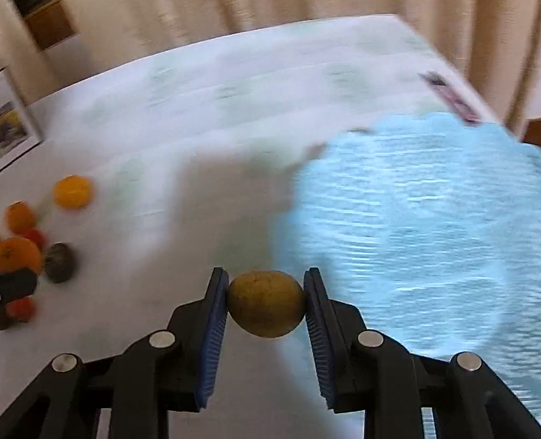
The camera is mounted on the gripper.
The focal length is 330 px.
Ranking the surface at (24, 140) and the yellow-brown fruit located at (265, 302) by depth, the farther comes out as the surface at (24, 140).
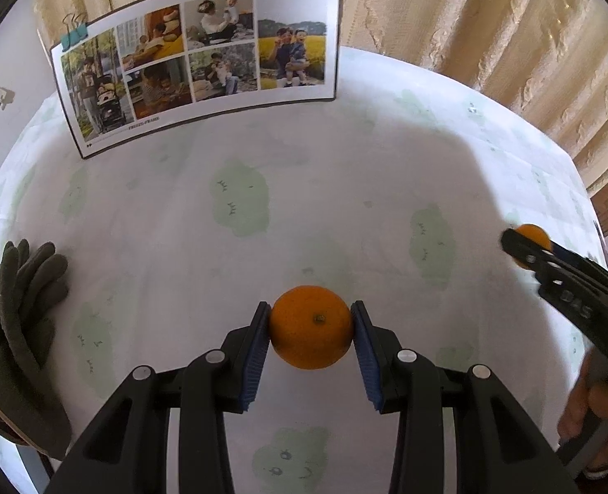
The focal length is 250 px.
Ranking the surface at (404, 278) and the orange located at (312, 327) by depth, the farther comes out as the surface at (404, 278).
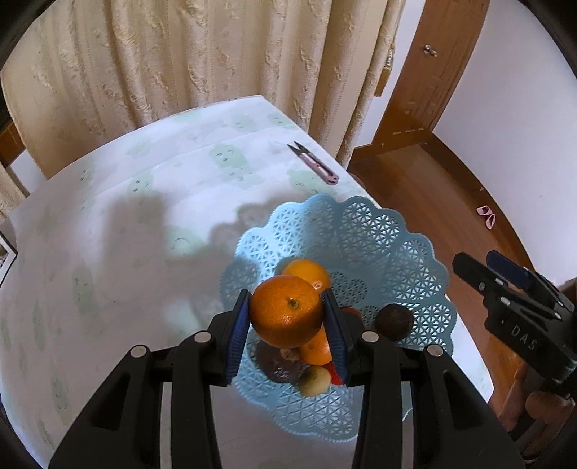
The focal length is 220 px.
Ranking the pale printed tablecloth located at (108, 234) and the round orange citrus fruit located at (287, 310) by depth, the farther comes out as the pale printed tablecloth.
